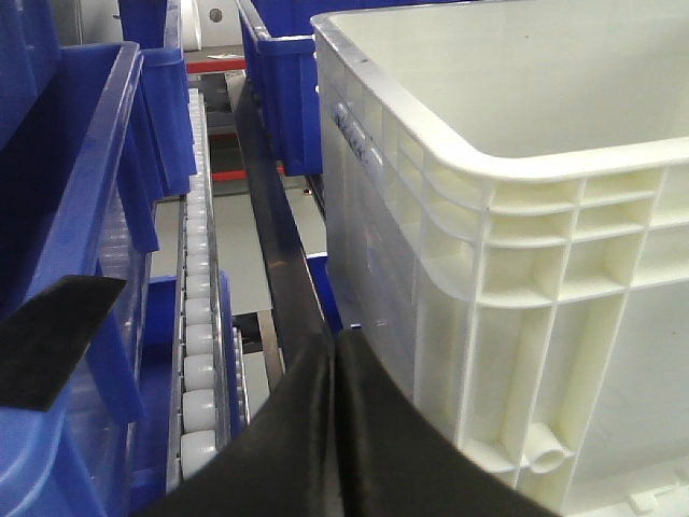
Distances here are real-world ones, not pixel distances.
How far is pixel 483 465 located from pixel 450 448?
18.0 cm

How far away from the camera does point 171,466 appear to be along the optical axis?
13.72 inches

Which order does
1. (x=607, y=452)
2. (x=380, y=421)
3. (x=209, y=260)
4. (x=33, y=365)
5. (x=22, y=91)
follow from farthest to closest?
(x=209, y=260)
(x=22, y=91)
(x=607, y=452)
(x=33, y=365)
(x=380, y=421)

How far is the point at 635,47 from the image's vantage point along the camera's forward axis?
455mm

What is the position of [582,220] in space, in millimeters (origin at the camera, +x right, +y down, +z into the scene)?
(83, -5, 177)

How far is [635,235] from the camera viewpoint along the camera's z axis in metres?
0.184

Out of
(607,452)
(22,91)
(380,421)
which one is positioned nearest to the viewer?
(380,421)

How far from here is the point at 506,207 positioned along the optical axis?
0.171m

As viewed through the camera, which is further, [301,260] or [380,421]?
[301,260]

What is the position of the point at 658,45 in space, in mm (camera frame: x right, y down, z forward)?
(278, -162, 458)

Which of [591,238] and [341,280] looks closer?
[591,238]

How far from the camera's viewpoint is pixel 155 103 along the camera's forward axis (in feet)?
1.766

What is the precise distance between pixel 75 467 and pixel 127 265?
0.737 feet

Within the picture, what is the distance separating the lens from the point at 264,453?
0.072m

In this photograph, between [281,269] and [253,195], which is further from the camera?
[253,195]

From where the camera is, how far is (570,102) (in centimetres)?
47.0

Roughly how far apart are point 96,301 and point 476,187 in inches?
5.31

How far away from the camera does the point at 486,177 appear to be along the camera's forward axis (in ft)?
0.546

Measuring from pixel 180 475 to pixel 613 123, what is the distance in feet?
1.483

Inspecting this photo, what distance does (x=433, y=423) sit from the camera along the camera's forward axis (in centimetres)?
25.0

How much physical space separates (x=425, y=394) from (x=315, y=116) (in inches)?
16.64

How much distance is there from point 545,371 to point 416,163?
0.101 metres

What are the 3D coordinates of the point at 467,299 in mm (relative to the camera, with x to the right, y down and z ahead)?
(49, 23, 194)
